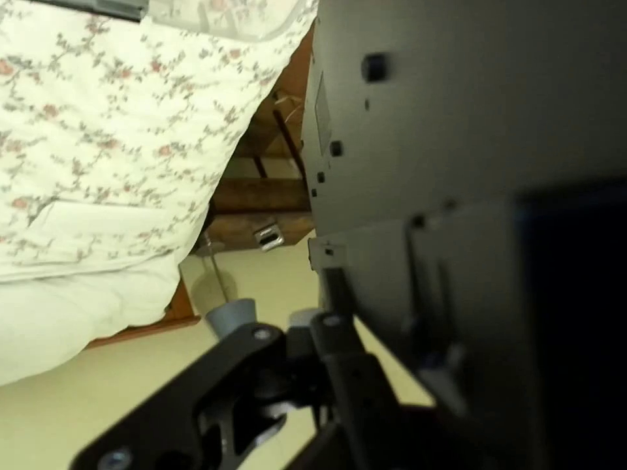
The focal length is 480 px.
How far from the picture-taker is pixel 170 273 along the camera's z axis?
109.5cm

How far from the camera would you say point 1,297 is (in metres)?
0.905

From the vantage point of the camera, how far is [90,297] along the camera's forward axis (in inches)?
39.35

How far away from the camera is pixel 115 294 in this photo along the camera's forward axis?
1.031 metres

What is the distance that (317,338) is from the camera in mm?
120

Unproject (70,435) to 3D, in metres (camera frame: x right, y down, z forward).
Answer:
(-0.493, 0.408, 0.946)

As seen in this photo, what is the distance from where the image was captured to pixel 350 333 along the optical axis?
0.398 ft

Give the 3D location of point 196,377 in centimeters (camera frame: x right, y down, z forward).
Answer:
(-2.5, 3.0, 10.0)

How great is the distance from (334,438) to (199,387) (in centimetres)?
3.0

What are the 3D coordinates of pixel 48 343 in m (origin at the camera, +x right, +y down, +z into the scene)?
(-0.545, 0.224, 0.956)

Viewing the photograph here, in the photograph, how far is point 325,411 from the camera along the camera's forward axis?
4.31 inches

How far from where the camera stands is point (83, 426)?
0.967m

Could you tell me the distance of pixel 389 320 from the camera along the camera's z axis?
120 millimetres
